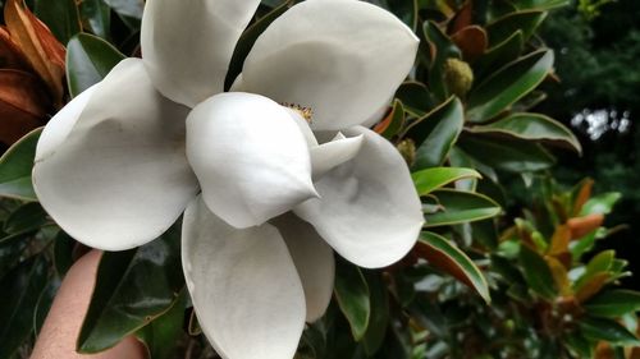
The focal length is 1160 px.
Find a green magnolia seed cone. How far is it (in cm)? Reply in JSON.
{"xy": [458, 77], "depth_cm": 107.9}
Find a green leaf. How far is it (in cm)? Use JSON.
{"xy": [132, 291], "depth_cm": 69.9}
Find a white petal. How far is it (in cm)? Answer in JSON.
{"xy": [115, 164], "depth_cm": 65.1}
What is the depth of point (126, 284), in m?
0.697
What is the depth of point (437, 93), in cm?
110.7
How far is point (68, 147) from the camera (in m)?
0.624
